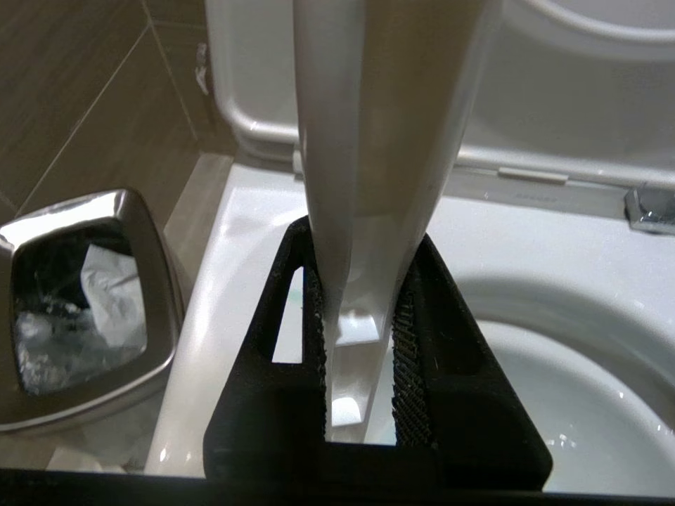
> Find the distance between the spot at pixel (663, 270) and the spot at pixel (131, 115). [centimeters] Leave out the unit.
64.7
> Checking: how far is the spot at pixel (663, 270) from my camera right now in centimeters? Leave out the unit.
27.0
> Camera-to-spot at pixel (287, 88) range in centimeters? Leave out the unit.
25.9
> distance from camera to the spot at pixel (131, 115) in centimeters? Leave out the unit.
63.9
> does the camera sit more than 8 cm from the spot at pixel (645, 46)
Yep
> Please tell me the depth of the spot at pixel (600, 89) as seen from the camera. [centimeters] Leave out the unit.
22.7
